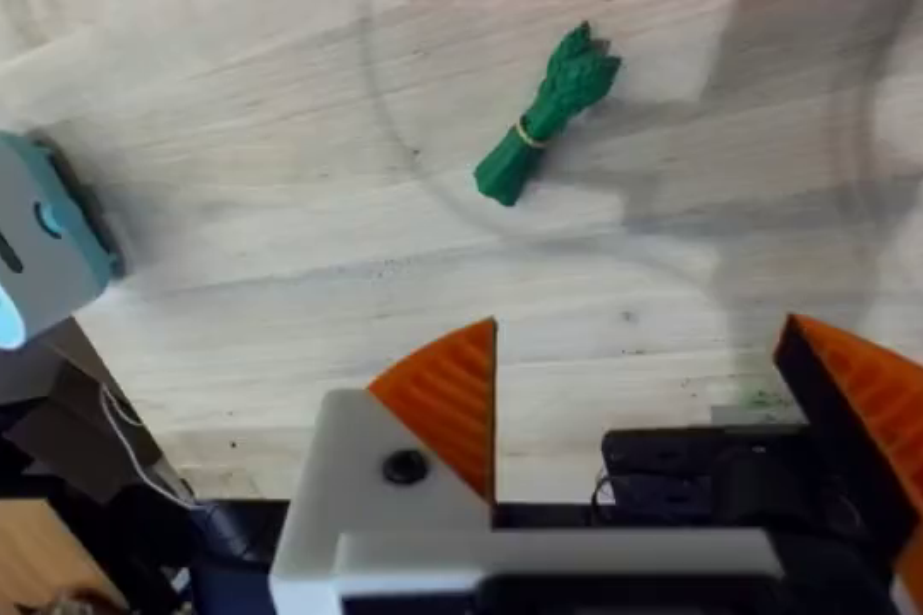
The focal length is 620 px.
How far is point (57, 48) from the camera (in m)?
0.41
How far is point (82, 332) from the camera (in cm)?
60.9
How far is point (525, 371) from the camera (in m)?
0.43
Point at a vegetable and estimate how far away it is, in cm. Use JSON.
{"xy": [547, 113], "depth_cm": 31.1}
